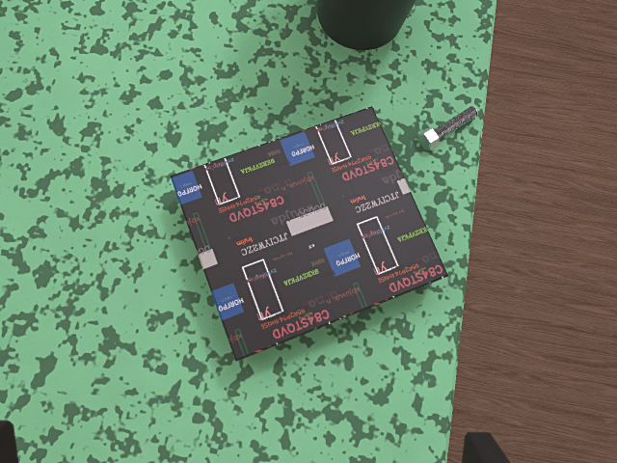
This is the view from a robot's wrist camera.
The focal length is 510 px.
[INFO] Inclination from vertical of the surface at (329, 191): 90 deg
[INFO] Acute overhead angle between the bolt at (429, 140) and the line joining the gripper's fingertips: 35 deg
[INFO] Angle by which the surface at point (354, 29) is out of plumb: 6 deg
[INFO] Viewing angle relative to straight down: 13 deg
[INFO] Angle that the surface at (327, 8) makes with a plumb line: 6 deg
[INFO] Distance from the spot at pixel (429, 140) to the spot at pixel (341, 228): 7 cm
